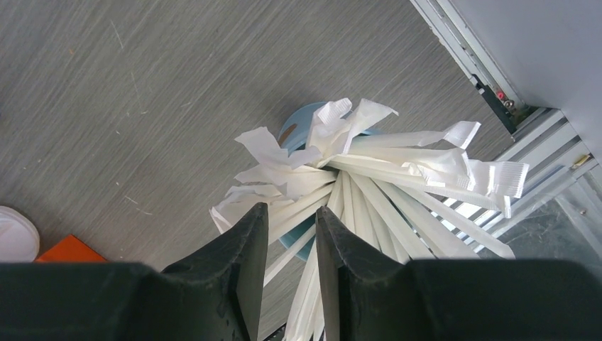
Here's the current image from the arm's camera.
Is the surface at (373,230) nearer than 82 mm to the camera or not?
No

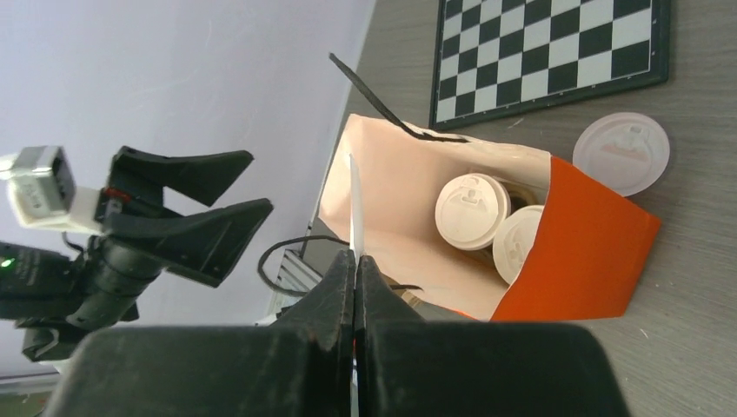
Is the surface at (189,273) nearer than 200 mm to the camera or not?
No

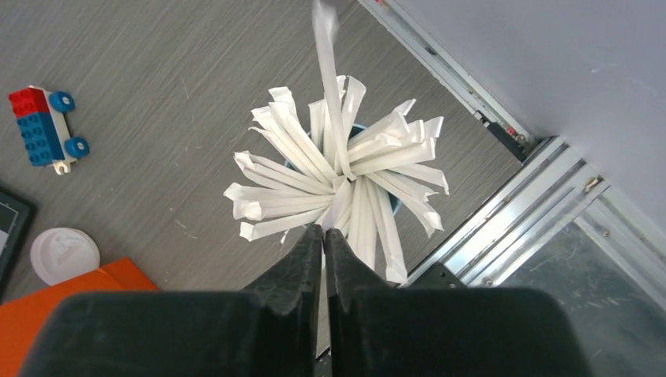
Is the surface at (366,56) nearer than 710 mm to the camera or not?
Yes

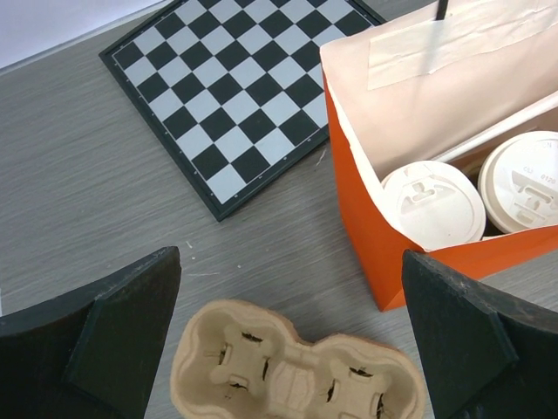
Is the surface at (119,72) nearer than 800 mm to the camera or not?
Yes

